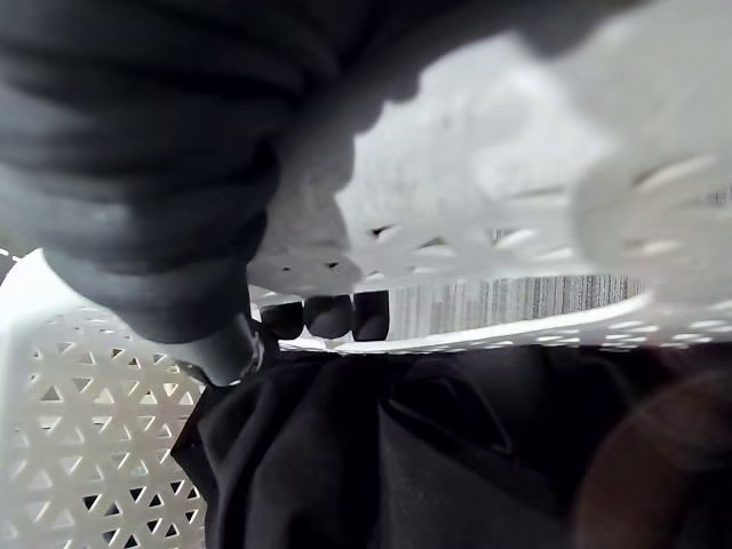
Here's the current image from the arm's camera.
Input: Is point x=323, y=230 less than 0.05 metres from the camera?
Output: no
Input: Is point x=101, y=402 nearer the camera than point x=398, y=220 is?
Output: no
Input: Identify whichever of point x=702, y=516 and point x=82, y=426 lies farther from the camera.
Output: point x=82, y=426
